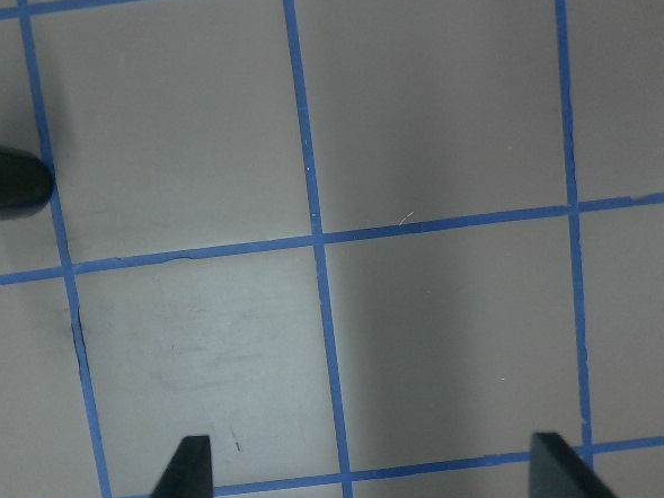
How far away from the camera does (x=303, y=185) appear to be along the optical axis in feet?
1.601

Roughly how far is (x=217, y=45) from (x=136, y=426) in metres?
0.372

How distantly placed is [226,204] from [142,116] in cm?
11.0

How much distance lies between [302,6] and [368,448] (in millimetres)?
423

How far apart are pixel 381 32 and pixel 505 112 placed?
0.135 m

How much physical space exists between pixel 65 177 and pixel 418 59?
13.57 inches

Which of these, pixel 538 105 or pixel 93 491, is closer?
pixel 538 105

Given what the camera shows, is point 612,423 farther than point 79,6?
Yes

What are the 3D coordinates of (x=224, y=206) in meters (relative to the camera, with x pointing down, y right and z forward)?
(-0.040, -0.101, 0.490)

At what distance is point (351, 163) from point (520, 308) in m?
0.212

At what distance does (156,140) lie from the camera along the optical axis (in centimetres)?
48.4

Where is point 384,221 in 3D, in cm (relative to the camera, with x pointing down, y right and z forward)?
(-2.6, 5.0, 49.1)

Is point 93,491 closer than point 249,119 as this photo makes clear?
No

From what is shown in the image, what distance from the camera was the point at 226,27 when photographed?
474 mm

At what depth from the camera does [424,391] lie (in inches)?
19.97

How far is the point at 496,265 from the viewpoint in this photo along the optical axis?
49.5 centimetres

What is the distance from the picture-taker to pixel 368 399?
50.8 cm

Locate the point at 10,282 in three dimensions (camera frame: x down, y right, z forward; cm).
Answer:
(3.2, -30.8, 49.6)

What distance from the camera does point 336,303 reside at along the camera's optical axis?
49.9 cm

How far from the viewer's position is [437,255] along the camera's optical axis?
1.622 ft

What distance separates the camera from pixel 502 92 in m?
0.480
